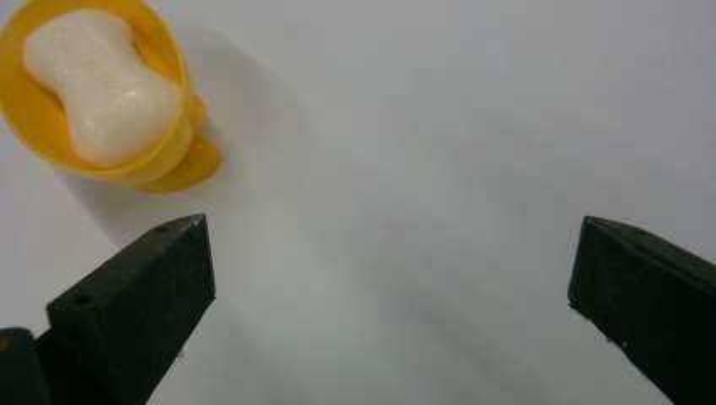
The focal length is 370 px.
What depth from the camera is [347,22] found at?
0.250m

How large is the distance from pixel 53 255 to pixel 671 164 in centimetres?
32.4

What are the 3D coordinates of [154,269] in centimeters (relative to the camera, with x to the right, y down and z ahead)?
(-3.9, 1.3, 7.1)

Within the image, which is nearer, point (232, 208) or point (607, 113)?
point (232, 208)

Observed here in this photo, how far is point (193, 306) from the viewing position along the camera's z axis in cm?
8.3

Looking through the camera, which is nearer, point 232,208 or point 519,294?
point 519,294

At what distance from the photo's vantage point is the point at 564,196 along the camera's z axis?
18.9 cm

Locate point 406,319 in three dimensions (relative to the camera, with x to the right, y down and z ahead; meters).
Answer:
(0.022, 0.053, 0.165)

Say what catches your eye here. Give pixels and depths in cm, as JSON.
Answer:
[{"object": "soap", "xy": [98, 83], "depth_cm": 15.4}, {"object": "dish", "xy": [174, 156], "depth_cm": 15.9}]

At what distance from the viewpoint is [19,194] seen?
0.642 ft

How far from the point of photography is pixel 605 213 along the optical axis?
0.184 meters

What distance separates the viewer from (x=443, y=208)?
18.8 centimetres

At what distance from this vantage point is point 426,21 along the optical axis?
0.249 meters

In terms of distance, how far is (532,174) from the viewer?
0.195 metres

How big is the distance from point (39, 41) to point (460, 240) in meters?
0.214

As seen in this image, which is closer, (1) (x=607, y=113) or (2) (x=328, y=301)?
(2) (x=328, y=301)

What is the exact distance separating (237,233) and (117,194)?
72mm

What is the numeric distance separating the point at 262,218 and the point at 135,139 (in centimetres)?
6.7
